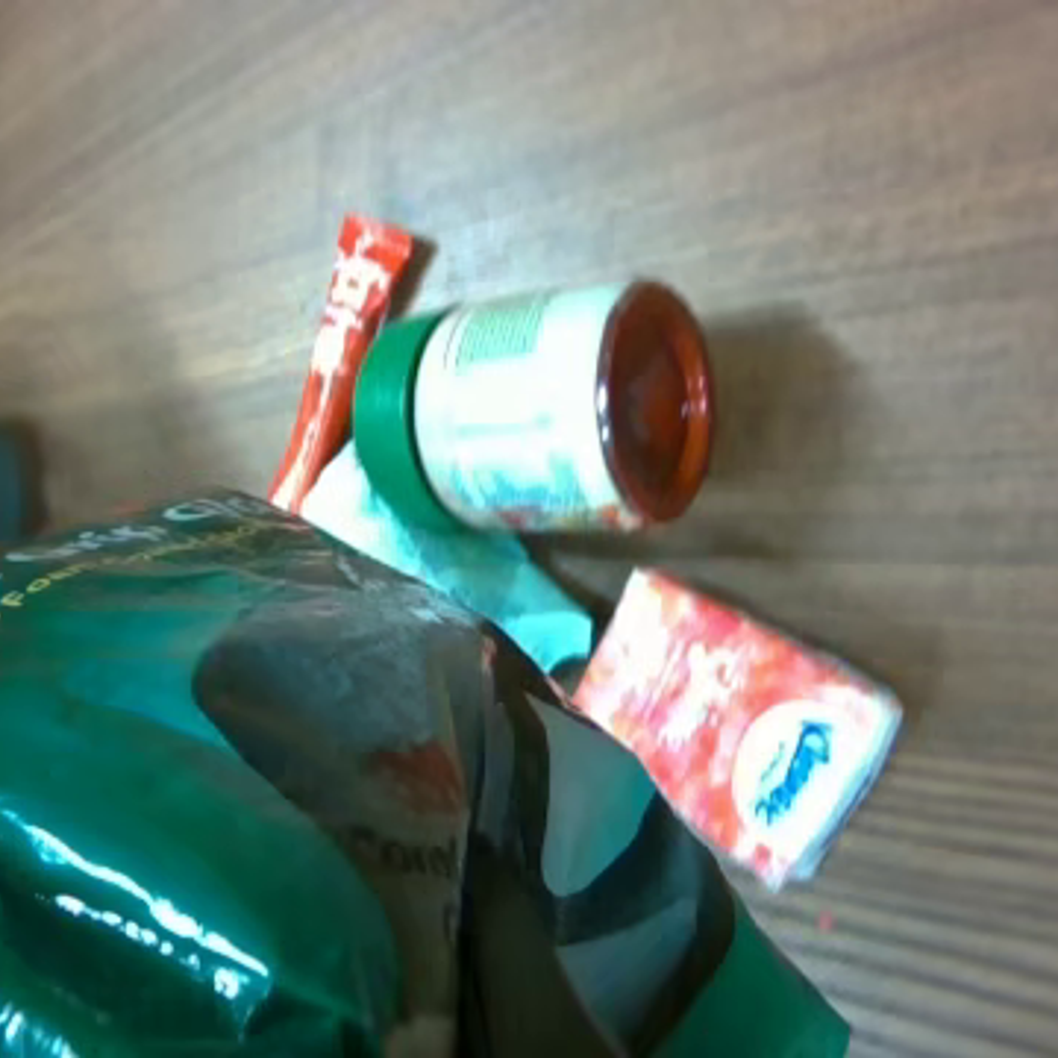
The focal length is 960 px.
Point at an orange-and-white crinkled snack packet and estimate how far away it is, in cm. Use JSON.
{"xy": [756, 724], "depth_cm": 23.6}
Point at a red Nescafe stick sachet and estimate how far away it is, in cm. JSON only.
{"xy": [377, 248], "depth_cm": 35.3}
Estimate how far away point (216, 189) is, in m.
0.434
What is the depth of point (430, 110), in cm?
35.2
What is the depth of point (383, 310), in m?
0.355
